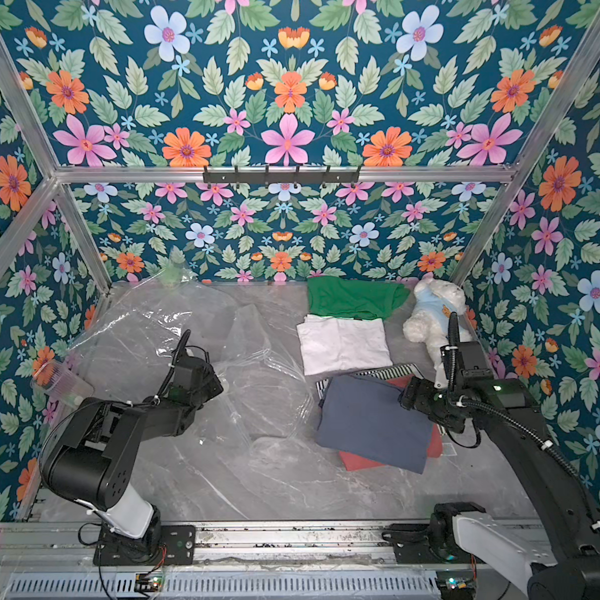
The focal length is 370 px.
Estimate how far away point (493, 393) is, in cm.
53.4
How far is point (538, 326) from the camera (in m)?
0.91
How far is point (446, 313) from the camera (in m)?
1.04
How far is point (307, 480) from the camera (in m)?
0.83
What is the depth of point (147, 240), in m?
1.13
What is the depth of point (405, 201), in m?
1.04
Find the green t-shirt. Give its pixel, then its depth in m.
(336, 296), 1.176 m
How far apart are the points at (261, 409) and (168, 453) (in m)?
0.25
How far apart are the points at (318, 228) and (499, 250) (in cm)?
52.1
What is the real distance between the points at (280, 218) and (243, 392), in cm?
51.3
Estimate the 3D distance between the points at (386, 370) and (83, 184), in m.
0.94
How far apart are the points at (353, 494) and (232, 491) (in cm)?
27.1
